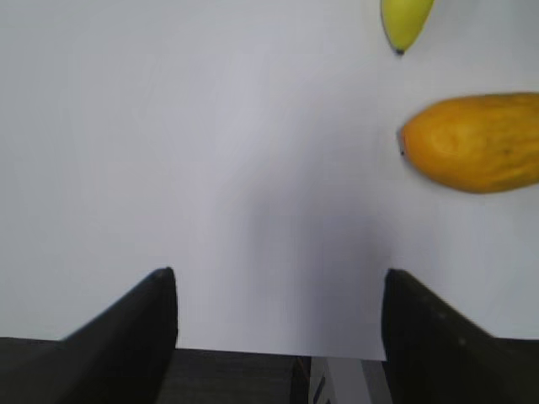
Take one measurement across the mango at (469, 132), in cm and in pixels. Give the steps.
Physical size ≈ 5.6 cm
Opposite edges: (467, 96), (473, 192)
Size in the image = sqrt((473 - 467)^2 + (192 - 96)^2) = 96 px
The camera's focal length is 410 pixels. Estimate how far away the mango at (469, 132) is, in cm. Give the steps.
Depth = focal length * physical size / size in the image = 410 * 5.6 / 96 = 23.9 cm
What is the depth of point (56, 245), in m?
0.282
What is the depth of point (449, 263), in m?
0.288
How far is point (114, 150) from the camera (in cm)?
27.8
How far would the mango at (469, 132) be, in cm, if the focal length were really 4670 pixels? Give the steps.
Depth = focal length * physical size / size in the image = 4670 * 5.6 / 96 = 272.4 cm
